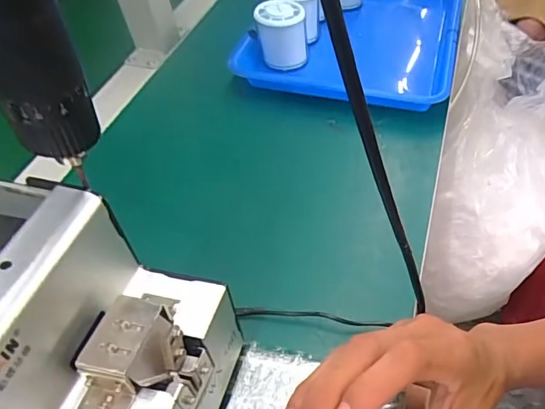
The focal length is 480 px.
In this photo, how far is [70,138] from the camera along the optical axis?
0.239 meters

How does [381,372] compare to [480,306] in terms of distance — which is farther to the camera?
[480,306]

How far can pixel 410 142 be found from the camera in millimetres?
508

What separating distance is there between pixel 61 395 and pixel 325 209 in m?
0.270

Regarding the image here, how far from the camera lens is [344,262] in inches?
16.56

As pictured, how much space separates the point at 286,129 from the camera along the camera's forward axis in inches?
21.15

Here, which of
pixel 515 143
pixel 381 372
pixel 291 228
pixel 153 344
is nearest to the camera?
pixel 381 372

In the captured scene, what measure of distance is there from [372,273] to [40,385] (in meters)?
0.247

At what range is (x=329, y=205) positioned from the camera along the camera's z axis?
0.463 m

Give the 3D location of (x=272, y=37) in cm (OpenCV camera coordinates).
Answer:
(0.8, -18.3, 58.9)

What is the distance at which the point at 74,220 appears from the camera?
26.6 cm

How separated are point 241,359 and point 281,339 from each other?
0.106 ft

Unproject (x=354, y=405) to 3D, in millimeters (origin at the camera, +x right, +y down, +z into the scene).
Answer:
(37, 93, 206)

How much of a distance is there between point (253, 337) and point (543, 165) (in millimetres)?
668

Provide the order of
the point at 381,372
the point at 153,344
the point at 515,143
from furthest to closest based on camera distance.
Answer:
the point at 515,143, the point at 153,344, the point at 381,372

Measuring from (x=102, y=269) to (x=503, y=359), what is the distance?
259 millimetres

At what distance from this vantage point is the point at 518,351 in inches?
11.48

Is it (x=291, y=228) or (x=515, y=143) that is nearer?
(x=291, y=228)

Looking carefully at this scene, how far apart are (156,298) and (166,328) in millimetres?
28

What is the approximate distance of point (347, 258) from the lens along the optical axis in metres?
0.420

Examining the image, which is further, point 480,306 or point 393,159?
point 480,306

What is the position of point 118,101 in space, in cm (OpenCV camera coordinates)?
(-15.8, -10.6, 60.2)

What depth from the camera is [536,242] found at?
0.745 m
